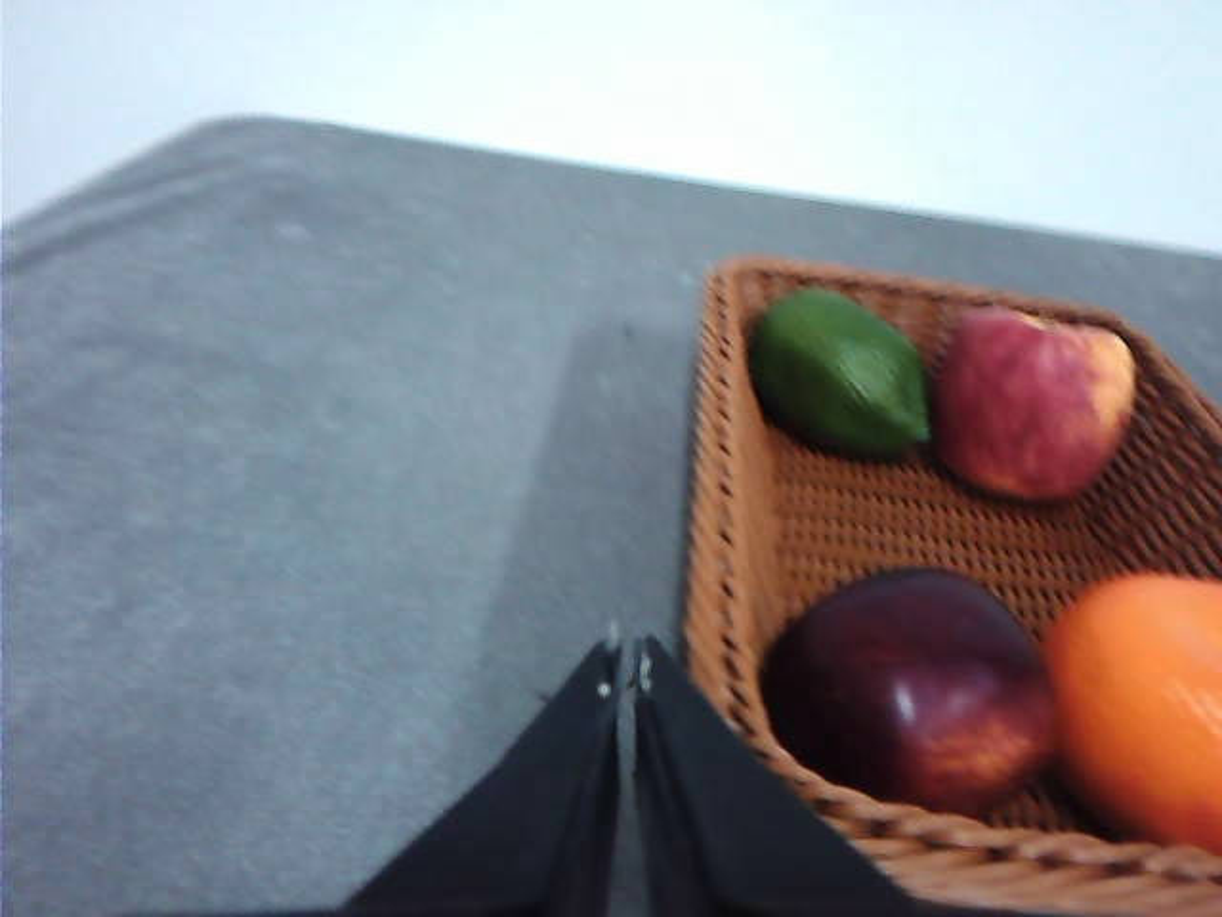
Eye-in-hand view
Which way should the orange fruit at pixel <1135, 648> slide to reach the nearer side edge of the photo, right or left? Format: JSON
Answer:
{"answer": "right"}
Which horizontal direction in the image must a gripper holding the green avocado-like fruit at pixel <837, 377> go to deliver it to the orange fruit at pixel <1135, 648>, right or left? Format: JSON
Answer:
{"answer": "right"}
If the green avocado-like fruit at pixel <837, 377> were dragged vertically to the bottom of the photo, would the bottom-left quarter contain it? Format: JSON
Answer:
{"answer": "no"}
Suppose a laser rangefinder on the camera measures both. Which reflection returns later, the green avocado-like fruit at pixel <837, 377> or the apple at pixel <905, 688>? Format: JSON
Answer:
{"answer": "the green avocado-like fruit"}
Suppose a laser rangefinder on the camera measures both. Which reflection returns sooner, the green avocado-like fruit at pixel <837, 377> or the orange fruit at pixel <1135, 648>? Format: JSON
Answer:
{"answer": "the orange fruit"}
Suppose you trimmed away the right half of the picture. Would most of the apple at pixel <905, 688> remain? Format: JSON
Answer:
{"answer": "no"}
